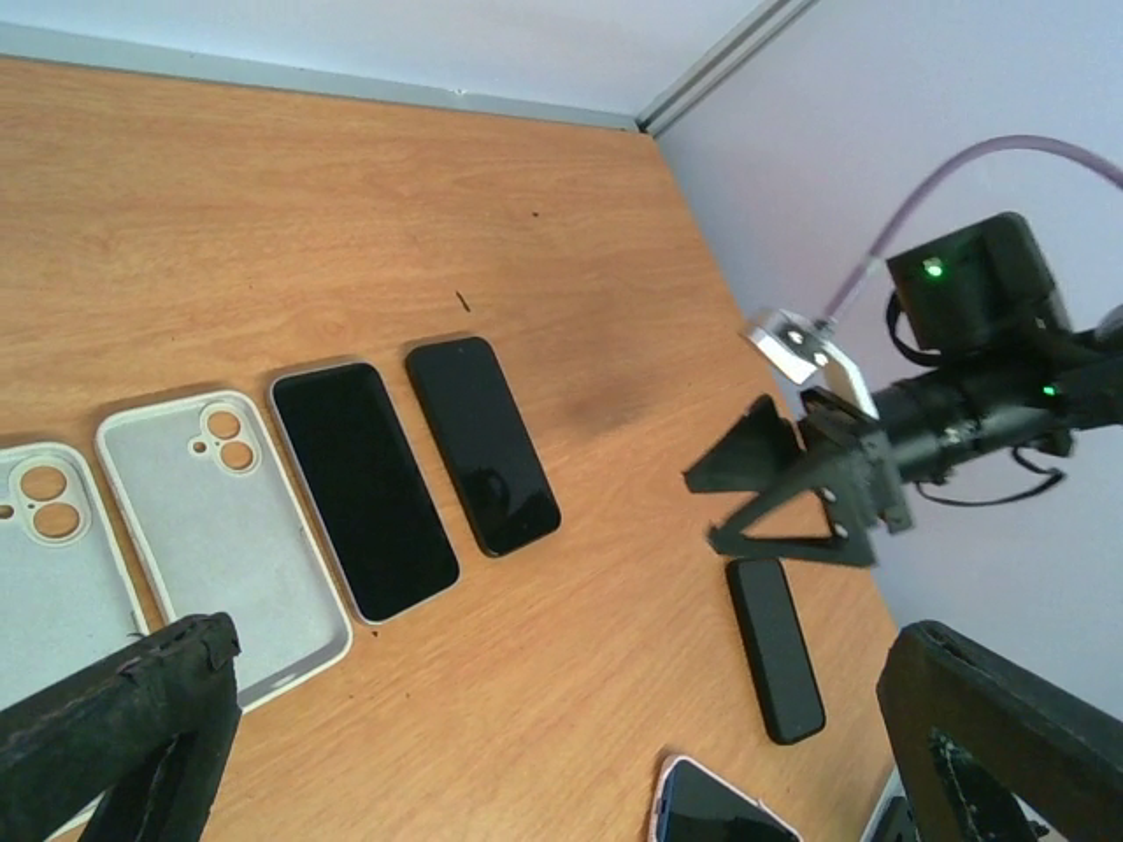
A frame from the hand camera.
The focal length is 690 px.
In Hebrew reading order, which of the dark phone at pixel (790,697) or the black phone at pixel (360,472) would be read last? the black phone
Reading the image from its top edge downward, does the dark phone at pixel (790,697) come after the black phone at pixel (360,472)? yes
After swapping the black phone at pixel (360,472) with the dark phone at pixel (790,697), is the dark phone at pixel (790,697) on the right or left side of the black phone at pixel (360,472), as seen by the camera? left
Compared with panning left, does panning the camera right carry less or more chance of the phone case at pixel (216,521) blocking the middle of the view? less
